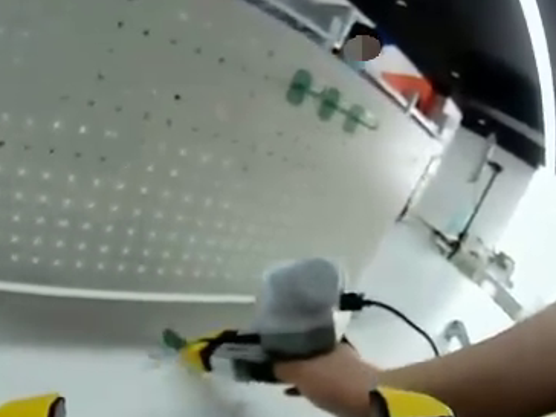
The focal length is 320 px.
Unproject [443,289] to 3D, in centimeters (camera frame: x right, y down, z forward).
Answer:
(69.0, 30.1, 117.5)

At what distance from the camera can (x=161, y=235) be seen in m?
0.356

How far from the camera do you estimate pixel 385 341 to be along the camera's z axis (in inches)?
23.20

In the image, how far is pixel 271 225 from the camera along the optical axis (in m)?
0.442

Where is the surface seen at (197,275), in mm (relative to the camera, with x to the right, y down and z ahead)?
(-106, 90, 418)

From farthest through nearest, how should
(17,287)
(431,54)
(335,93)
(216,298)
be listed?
(431,54) → (216,298) → (335,93) → (17,287)

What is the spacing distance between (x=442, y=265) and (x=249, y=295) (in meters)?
1.462

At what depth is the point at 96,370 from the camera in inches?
10.06

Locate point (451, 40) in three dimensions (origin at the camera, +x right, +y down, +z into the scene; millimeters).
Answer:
(2007, -1873, 2887)

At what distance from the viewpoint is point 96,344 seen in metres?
0.284

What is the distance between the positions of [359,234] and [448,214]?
15.586 ft

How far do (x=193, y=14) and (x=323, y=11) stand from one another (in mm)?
3081

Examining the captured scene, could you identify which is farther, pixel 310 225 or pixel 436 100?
pixel 436 100

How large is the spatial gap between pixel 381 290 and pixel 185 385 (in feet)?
2.081

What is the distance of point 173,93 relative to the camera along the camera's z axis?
28.5 centimetres

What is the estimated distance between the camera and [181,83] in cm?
28.4

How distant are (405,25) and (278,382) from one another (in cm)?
385.7

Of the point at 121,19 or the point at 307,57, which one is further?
the point at 307,57

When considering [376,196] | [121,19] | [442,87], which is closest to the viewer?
[121,19]

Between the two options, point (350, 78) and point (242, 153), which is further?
point (350, 78)

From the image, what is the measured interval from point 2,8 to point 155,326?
0.383 m

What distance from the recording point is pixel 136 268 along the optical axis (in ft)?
1.180

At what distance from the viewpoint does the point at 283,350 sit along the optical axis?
0.241 m
